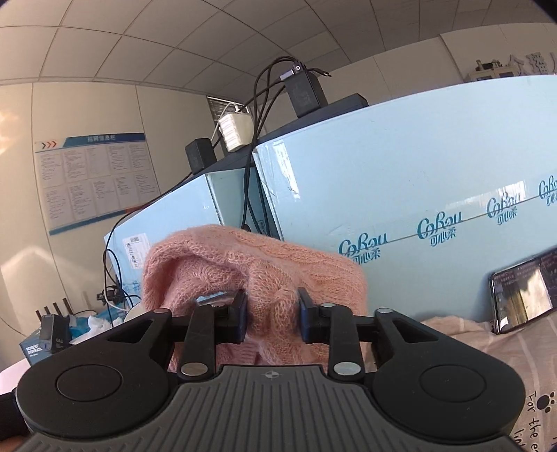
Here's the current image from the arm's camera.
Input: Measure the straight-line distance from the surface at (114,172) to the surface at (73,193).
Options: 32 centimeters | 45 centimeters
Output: 45 centimeters
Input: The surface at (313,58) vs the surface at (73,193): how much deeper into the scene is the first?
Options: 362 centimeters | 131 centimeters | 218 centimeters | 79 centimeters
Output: 131 centimeters
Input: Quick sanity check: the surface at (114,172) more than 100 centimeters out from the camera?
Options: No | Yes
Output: Yes
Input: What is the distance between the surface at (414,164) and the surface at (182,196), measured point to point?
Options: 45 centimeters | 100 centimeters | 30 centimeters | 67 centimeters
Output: 30 centimeters
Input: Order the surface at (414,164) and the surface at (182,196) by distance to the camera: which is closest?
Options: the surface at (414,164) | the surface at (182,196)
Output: the surface at (414,164)
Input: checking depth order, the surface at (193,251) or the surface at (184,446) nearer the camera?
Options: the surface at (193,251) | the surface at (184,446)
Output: the surface at (184,446)
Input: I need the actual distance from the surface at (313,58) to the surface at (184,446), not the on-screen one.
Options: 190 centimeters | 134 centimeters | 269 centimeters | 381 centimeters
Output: 381 centimeters
